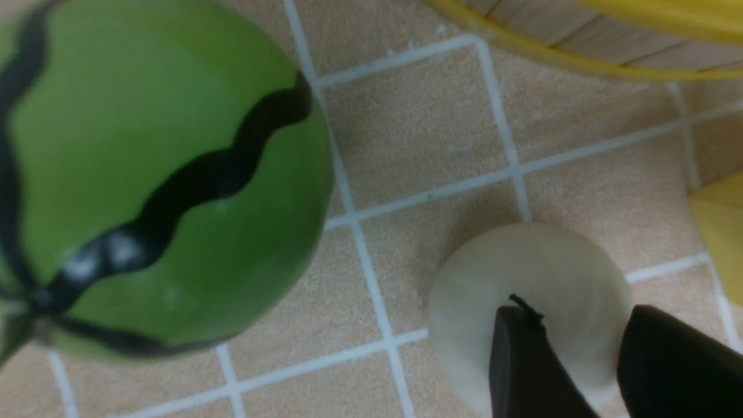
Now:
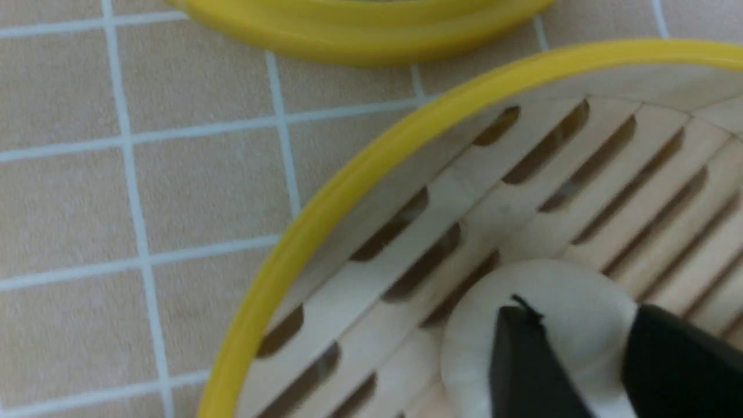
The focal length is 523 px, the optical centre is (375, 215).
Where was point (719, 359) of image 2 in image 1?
on the gripper
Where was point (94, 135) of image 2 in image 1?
out of view
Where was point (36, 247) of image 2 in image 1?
out of view
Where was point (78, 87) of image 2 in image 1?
out of view
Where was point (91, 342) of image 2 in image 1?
out of view
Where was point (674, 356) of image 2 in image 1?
on the gripper
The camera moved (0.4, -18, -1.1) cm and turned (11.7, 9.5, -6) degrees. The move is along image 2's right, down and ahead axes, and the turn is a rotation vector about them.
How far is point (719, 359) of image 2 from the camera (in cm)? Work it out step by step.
Match in image 1: it moves with the camera, so can't triangulate
Estimated depth ≈ 9.4 cm
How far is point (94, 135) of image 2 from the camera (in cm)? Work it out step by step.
Match in image 1: out of view, so can't triangulate
Estimated depth ≈ 16.6 cm
